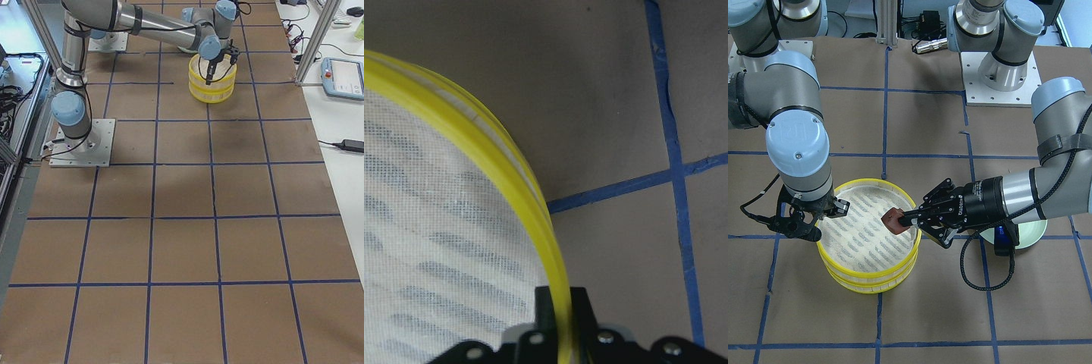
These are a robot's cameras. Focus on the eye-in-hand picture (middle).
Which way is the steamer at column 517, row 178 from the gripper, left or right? Left, judging by the image.
